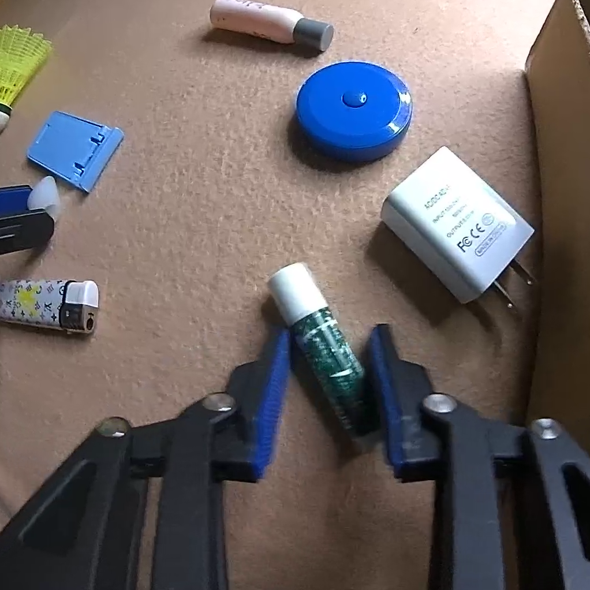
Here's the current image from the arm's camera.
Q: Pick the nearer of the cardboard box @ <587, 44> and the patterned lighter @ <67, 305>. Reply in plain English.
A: That would be the cardboard box.
